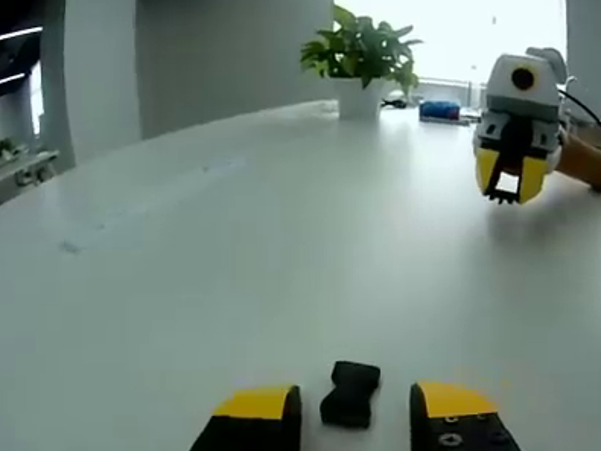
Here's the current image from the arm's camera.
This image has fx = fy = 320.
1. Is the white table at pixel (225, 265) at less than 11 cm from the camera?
no
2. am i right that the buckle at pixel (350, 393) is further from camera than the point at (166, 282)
no
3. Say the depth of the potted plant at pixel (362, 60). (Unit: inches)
34.3 in, roughly.
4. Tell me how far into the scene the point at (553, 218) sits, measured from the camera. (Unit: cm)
Estimated at 26.2 cm.
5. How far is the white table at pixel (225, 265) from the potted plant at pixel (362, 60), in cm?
approx 86.0 cm
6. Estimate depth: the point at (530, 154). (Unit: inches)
The depth is 8.8 in.
